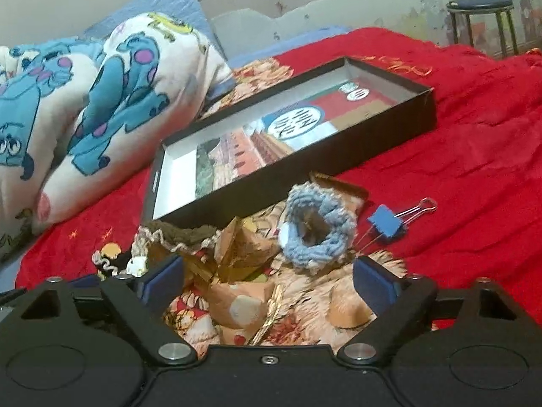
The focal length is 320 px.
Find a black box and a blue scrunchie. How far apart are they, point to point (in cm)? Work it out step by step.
Black box: pixel (389, 110), depth ≈ 27.6 cm
Blue scrunchie: pixel (307, 197), depth ≈ 22.1 cm
Offset in the image plane ≈ 11.6 cm
Depth offset = 27.6 - 22.1 = 5.5 cm
Total distance = sqrt(offset in the image plane^2 + depth offset^2) = sqrt(11.6^2 + 5.5^2) = 12.8 cm
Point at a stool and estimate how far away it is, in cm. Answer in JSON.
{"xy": [476, 4], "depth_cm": 85.8}
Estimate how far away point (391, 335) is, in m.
0.060
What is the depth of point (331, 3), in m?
1.150
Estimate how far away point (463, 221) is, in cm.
18.7
